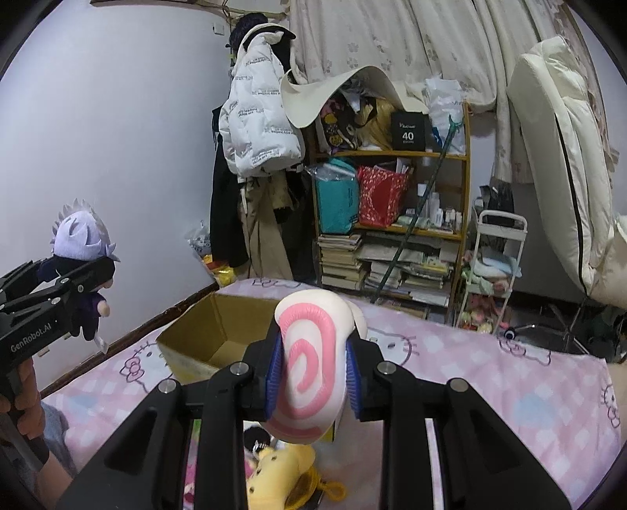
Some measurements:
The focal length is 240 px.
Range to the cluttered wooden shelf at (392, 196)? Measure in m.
0.945 metres
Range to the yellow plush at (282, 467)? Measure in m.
0.178 metres
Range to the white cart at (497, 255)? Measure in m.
0.794 metres
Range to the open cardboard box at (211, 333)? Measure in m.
0.381 metres
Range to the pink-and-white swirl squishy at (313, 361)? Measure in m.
0.097 metres
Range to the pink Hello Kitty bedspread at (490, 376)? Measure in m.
0.284 metres
